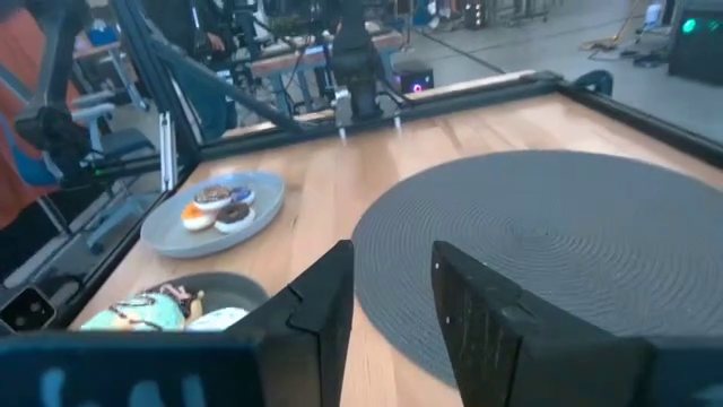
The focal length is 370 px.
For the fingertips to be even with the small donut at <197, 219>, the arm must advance 34.0 cm.
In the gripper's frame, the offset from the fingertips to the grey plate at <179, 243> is 24.1 cm left, 15.6 cm down and 32.2 cm forward.
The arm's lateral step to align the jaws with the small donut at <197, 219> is 22.2 cm left.
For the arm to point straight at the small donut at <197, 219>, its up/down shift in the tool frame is 13.1 cm down.
